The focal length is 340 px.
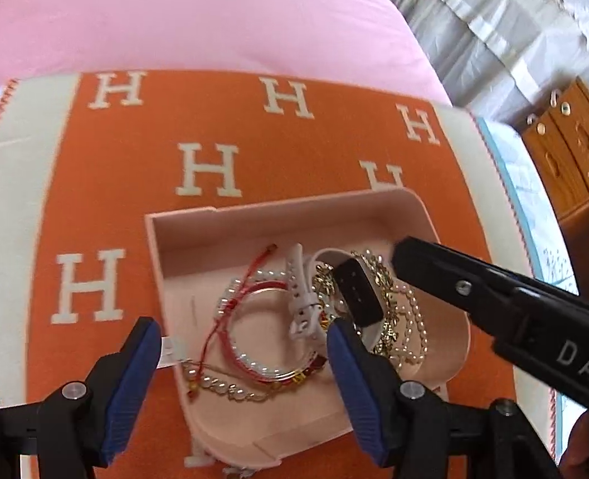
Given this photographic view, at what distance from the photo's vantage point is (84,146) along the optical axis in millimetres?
215

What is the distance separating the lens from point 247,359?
190mm

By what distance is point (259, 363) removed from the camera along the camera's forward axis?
0.631 ft

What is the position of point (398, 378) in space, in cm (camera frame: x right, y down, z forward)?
(3.0, 3.8, 8.7)

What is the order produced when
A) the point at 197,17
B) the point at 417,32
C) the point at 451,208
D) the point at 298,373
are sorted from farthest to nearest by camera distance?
1. the point at 417,32
2. the point at 197,17
3. the point at 451,208
4. the point at 298,373

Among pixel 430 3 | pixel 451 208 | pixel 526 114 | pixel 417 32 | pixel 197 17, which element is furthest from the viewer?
pixel 417 32

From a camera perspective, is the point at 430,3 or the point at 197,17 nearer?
the point at 197,17

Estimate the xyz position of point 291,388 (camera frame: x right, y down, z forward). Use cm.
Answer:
(0.0, 8.9, 19.3)

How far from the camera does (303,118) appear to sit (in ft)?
0.95

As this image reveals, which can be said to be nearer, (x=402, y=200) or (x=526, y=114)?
(x=402, y=200)

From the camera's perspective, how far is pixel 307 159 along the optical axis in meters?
0.27

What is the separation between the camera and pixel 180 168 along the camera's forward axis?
0.23 m

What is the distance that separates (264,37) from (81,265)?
0.53m

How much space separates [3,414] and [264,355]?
0.15m

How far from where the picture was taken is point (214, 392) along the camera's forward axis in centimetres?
17.8

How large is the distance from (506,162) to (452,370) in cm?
32.3

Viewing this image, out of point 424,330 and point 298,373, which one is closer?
point 298,373

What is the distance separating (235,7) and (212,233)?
59.6 centimetres

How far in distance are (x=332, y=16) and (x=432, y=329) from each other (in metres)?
0.70

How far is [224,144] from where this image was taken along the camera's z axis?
0.828 ft

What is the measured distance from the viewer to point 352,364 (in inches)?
3.76

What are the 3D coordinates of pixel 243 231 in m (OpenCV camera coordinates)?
(-0.030, -0.005, 0.198)

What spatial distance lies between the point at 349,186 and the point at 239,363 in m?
0.16
